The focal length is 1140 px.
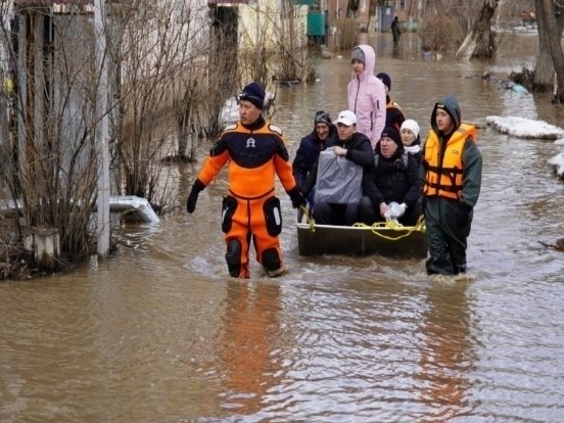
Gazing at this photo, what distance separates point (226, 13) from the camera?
85.1ft

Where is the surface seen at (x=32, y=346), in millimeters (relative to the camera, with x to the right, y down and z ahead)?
(-1572, 852, 7160)

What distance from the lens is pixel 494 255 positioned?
10.5 metres

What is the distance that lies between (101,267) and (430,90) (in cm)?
2206

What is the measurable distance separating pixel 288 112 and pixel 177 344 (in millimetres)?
16137

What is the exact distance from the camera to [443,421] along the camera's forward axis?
5978mm

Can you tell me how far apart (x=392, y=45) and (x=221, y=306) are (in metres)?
54.1

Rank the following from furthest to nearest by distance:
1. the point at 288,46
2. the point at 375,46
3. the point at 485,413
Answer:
the point at 375,46, the point at 288,46, the point at 485,413

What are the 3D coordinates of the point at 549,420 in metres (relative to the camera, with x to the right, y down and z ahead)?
(1.42, 1.11, 6.03)

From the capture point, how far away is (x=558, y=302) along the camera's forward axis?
8672mm

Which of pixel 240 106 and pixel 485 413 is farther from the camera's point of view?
pixel 240 106

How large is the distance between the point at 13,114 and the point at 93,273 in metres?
1.59

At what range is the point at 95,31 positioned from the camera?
30.1ft

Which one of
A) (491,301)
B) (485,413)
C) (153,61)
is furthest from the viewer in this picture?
(153,61)

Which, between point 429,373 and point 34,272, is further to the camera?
point 34,272

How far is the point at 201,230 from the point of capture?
11263 mm

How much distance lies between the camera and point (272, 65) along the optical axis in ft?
94.3

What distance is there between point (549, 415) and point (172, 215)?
6484mm

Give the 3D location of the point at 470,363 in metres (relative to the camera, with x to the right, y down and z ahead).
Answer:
(1.16, 0.94, 7.02)

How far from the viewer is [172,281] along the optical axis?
9.12 meters

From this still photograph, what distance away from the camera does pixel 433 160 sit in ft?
29.4

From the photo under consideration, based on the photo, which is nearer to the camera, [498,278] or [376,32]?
[498,278]

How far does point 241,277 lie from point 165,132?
380 centimetres
